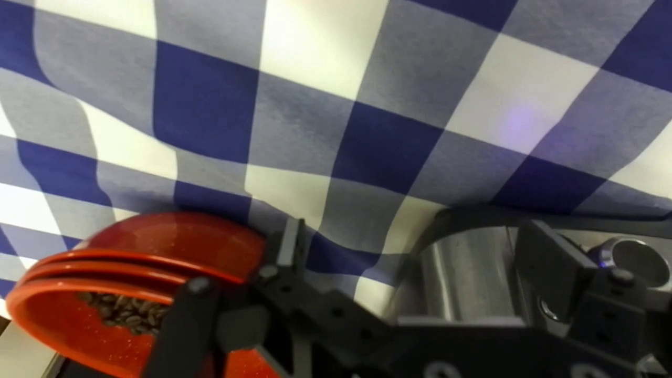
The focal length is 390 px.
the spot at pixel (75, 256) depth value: 0.16 m.
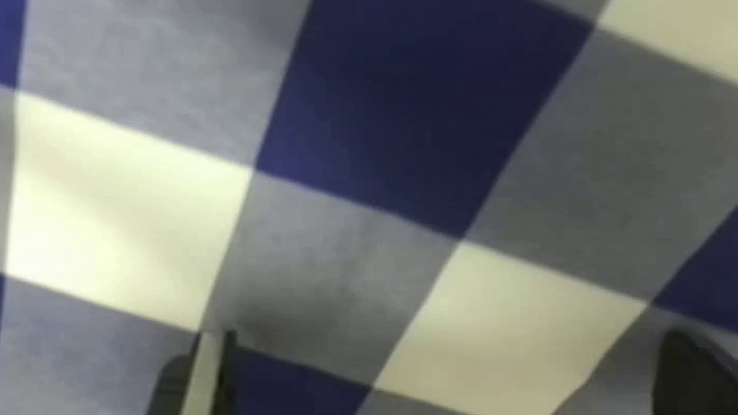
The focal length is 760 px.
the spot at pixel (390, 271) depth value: 0.15 m.
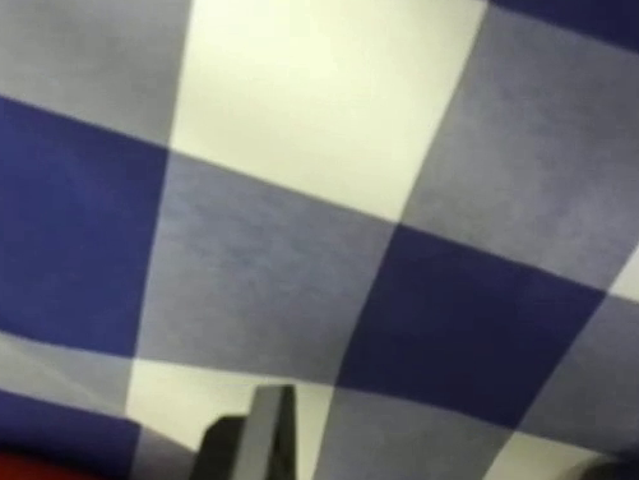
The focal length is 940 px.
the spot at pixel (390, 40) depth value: 0.14 m.
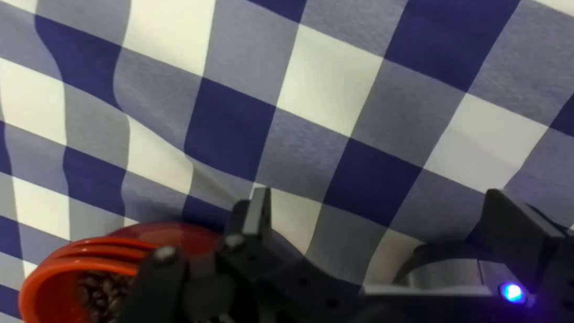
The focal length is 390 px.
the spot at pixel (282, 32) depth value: 0.18 m.
